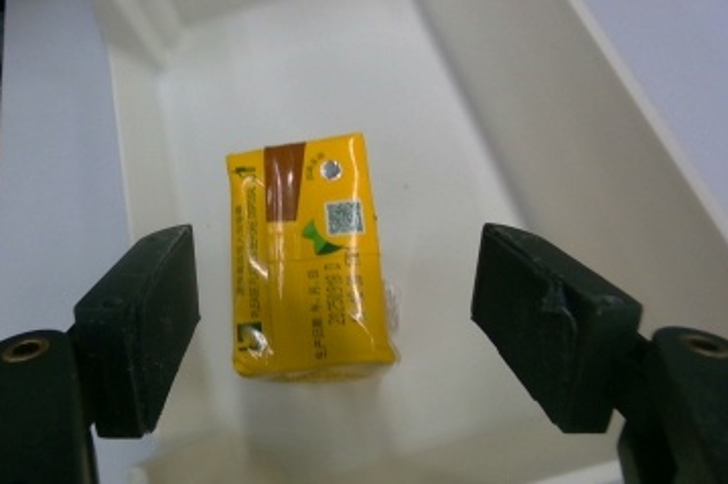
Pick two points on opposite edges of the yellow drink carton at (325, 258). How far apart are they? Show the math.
Physical size ≈ 3.8 cm
Opposite edges: (232, 271), (381, 251)
Size in the image = √((381 - 232)² + (271 - 251)²) = 150 px
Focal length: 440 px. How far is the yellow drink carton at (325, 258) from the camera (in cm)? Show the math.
Distance from the camera = focal length × physical size / size in the image = 440 × 3.8 / 150 = 11.1 cm
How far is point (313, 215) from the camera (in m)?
0.12
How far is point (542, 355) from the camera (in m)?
0.08
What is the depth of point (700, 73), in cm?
23.9
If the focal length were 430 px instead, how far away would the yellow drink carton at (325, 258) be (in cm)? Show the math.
Distance from the camera = focal length × physical size / size in the image = 430 × 3.8 / 150 = 10.9 cm
